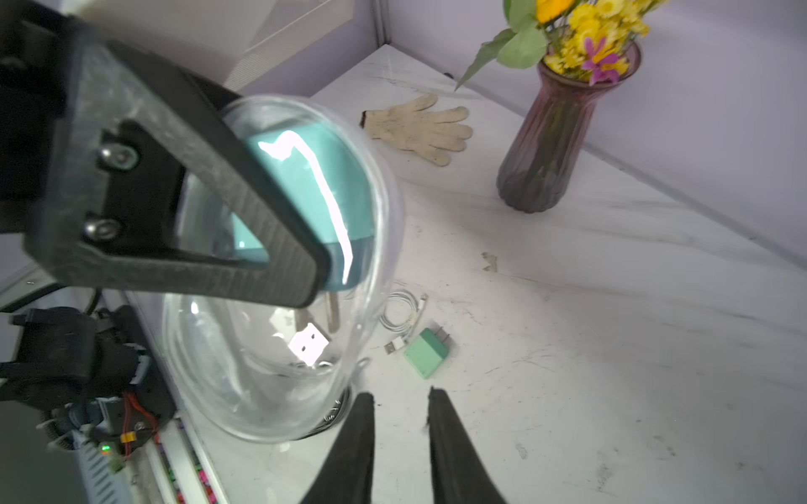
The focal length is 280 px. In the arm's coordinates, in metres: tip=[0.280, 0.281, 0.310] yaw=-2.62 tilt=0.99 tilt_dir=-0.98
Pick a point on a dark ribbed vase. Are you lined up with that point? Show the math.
Dark ribbed vase: at (536, 169)
Spot straight below the gripper: (422, 418)
Offset right in the picture ~ 0.169 m
Offset up in the picture ~ 0.284 m
Picture right, in the arm's axes = (cos(yaw), sin(yaw)) = (cos(-2.62), sin(-2.62)) = (-0.867, -0.498)
Picture up, in the arm's axes = (-sin(yaw), cos(yaw)) = (0.498, -0.867)
Move = offset right * picture right + offset up * picture up = 0.169 * (-0.867, -0.498) + 0.284 * (0.498, -0.867) = (-0.005, -0.330) m
Target = tip + move = (0.280, 0.281) + (-0.005, -0.330) = (0.275, -0.049) m
Length of the move = sqrt((-0.005)**2 + (-0.330)**2) = 0.330 m
Lined up (within 0.02 m)? 0.330 >= 0.02, so no
